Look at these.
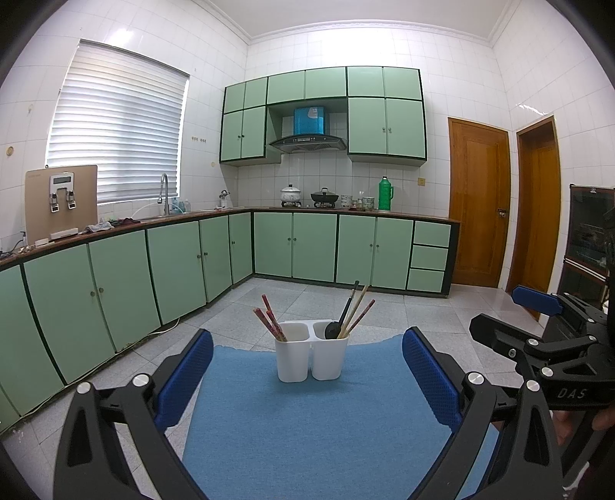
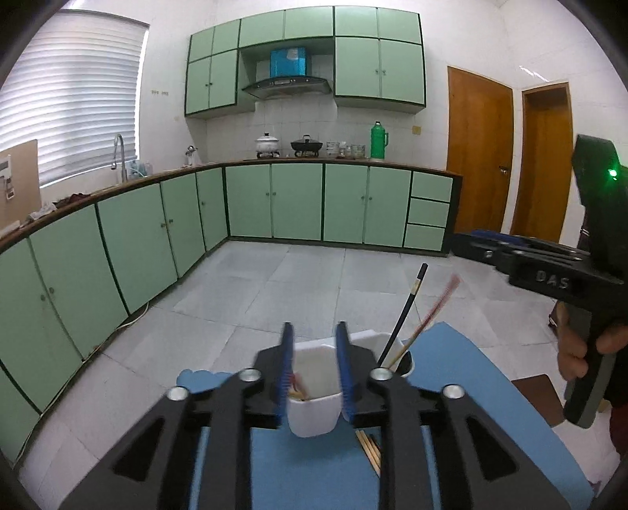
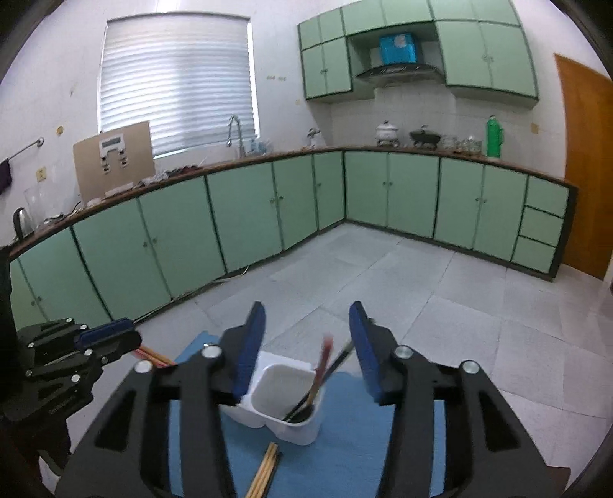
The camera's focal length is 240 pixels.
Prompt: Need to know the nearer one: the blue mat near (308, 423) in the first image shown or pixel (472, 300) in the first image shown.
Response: blue mat near (308, 423) in the first image shown

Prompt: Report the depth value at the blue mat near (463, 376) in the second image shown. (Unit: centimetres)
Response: 34

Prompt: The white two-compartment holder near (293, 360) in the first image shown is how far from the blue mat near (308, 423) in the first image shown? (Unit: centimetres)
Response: 13

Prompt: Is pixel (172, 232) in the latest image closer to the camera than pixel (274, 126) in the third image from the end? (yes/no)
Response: yes

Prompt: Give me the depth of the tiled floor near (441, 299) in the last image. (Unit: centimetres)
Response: 120

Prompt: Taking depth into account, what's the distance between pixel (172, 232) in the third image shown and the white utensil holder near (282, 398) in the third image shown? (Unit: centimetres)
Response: 126

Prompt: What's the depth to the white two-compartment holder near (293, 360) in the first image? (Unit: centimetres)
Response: 44

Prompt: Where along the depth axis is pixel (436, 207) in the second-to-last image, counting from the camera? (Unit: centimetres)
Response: 180

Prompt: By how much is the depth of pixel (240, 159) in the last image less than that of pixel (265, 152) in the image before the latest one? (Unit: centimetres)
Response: 49

